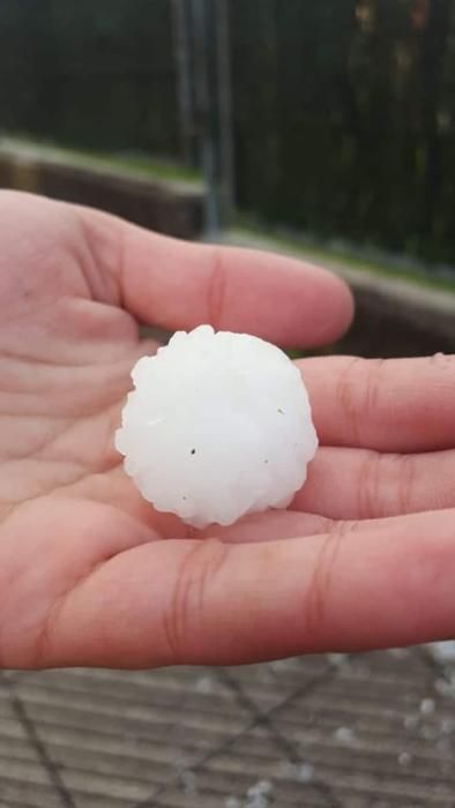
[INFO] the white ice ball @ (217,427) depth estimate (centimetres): 28
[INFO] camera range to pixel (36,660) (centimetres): 26
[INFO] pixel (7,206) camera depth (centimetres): 34
